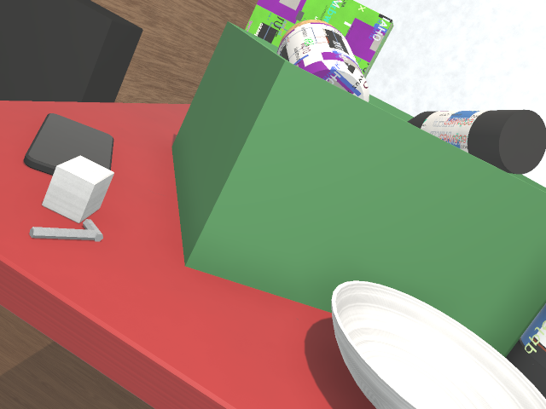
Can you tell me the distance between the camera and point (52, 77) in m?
1.94

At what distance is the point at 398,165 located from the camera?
0.40 m

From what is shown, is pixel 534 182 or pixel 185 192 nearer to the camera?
pixel 185 192

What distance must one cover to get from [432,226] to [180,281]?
8.30 inches

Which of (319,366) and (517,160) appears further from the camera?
(517,160)

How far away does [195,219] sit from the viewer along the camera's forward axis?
1.379 ft

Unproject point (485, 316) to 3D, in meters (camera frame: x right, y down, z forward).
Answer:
(0.199, 0.105, 0.487)

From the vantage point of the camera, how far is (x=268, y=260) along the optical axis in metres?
0.41

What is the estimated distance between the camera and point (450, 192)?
422 millimetres

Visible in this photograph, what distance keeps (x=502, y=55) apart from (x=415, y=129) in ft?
9.36

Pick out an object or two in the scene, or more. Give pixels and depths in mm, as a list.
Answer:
- block [78,188]: 373 mm
- bottle [490,135]: 483 mm

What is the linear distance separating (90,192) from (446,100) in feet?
9.77

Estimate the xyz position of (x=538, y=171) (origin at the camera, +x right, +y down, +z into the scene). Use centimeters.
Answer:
(140.7, -17.4, 276.1)

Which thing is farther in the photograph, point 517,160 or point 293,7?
point 293,7

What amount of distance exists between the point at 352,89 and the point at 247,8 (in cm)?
345.8

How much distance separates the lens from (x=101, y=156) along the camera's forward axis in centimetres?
49.9

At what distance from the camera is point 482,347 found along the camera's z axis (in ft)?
1.41

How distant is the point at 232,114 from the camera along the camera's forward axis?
43.3cm
